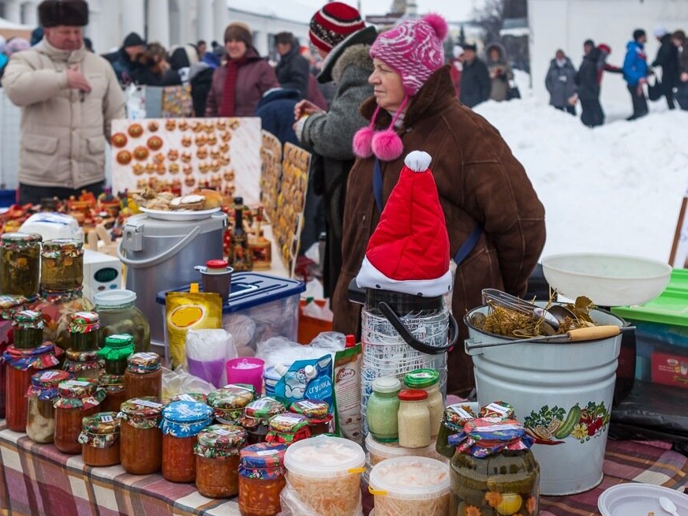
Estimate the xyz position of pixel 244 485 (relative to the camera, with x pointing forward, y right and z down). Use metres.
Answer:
(1.52, -0.18, 0.41)

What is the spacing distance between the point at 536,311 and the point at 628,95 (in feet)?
41.6

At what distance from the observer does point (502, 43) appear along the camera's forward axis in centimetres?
1450

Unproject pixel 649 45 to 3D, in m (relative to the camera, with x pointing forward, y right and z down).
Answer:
(12.86, 4.56, -3.18)

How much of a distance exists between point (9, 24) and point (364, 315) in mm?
18705

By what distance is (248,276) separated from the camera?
2600 millimetres

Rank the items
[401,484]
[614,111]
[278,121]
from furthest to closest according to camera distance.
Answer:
[614,111]
[278,121]
[401,484]

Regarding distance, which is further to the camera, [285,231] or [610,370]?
[285,231]

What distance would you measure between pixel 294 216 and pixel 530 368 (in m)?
2.59

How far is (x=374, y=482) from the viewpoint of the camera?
141 centimetres

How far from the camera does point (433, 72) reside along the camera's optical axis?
9.27ft

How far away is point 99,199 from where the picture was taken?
4.48 meters

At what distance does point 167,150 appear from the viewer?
4.74 metres

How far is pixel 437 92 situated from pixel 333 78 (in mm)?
1375

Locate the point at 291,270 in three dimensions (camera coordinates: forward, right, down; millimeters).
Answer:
(3843, -238, 56)

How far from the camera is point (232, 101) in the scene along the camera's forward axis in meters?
6.74

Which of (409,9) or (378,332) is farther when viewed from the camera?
(409,9)

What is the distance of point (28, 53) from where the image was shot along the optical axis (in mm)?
4737

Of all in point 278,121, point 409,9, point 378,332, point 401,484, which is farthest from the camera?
point 409,9

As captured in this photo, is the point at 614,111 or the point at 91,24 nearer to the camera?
the point at 614,111

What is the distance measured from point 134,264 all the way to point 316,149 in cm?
188

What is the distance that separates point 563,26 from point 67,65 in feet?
34.5

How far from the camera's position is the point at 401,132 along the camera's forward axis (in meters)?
2.91
